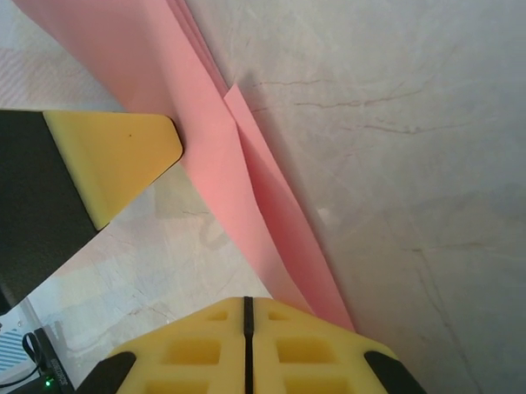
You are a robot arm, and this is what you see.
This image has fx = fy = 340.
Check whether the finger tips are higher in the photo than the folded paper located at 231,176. No
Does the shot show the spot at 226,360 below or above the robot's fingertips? Below
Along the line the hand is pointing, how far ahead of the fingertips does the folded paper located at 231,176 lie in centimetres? 2.5cm
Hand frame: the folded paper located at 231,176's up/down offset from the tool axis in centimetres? Up 3.0cm
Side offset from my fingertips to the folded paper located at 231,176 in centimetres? Left 0.5cm
